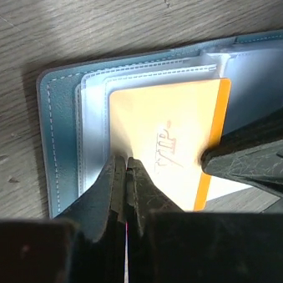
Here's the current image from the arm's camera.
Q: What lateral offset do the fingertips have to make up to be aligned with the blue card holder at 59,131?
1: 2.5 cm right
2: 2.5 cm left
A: 2
